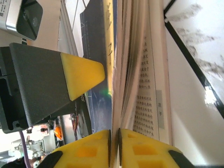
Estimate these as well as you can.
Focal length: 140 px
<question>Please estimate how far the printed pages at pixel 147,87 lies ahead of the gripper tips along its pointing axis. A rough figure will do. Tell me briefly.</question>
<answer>4 centimeters more.</answer>
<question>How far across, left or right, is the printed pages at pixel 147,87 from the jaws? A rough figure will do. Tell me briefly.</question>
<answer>3 centimeters to the right, more or less.</answer>
